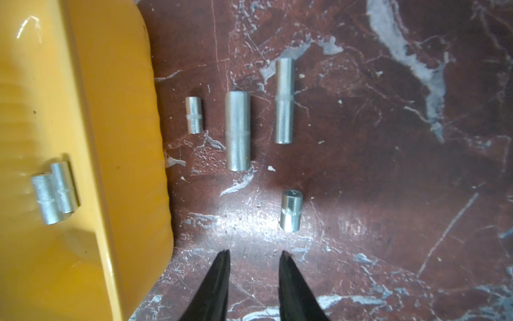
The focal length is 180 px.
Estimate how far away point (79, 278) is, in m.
0.174
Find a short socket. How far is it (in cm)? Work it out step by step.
Position in the image: (291, 195)
Opposite edges: (281, 210), (301, 211)
Size in pixels = sqrt((301 - 281)^2 + (211 - 210)^2) = 20 px
Physical size ≈ 1.3 cm
Depth = focal length * physical size / size in pixels = 180 * 1.3 / 20 = 11.7 cm
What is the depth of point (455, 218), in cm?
10.9
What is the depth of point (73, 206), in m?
0.180
